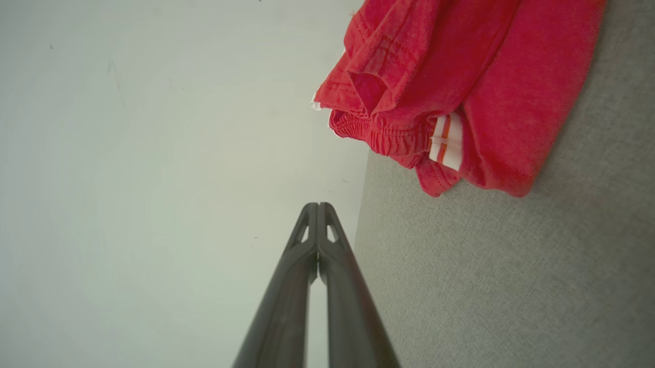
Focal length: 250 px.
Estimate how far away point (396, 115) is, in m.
0.14
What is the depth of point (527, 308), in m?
0.13
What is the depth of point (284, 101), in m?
0.52
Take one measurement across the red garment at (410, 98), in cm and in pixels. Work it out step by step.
Real size ≈ 15.3 cm
Edge pixels: (314, 98), (575, 98)
Size in the image = 575 - 314 = 261 px
